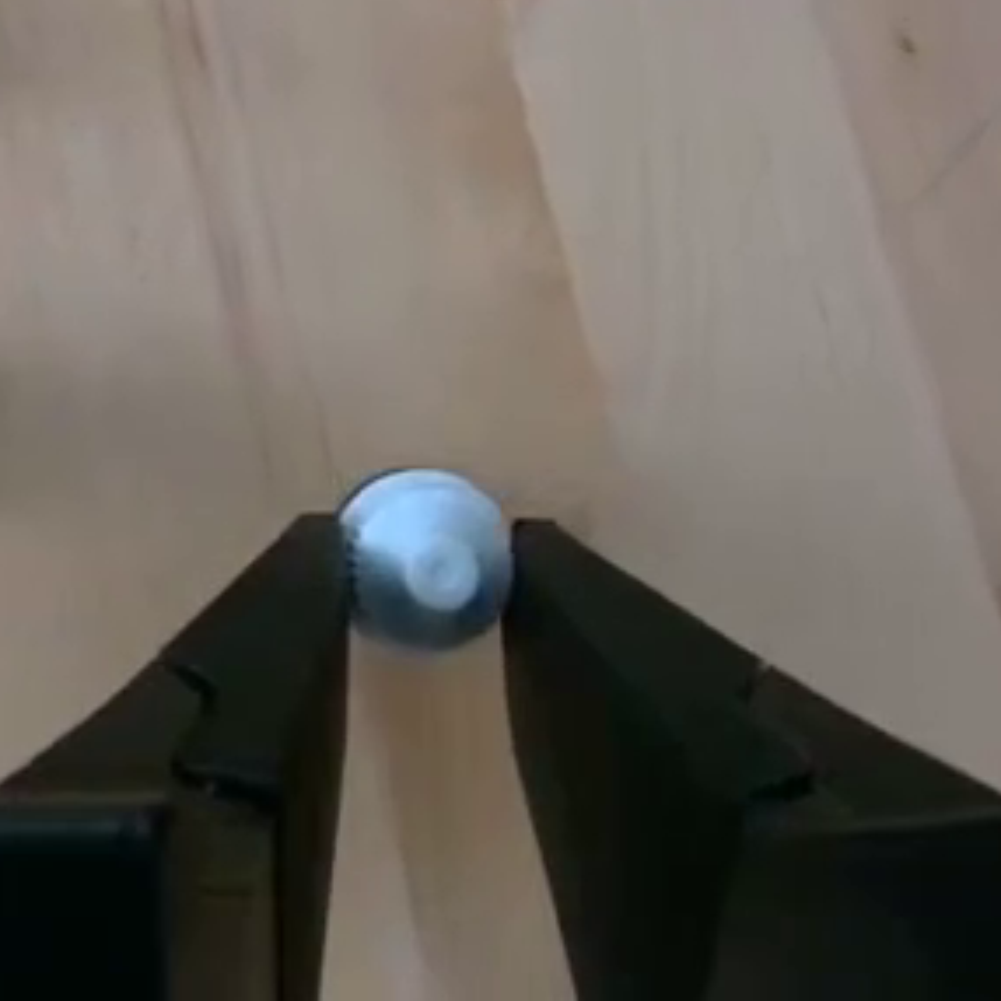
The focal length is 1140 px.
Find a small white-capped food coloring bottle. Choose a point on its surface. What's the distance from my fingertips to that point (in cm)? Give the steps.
Where the fingertips would meet: pixel (446, 578), depth: about 11.0 cm
Small white-capped food coloring bottle: pixel (425, 572), depth: about 9.9 cm
Ahead = object depth - fingertip depth = 9.9 - 11.0 = -1.1 cm
Right of the fingertips: about -0.3 cm
Down from the fingertips: about -0.2 cm
Straight-line distance = sqrt(ahead^2 + right^2 + down^2) = sqrt((-1.1)^2 + (-0.3)^2 + (-0.2)^2) = 1.2 cm
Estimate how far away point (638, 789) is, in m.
0.071
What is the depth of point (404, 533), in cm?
10.1
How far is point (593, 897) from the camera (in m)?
0.079
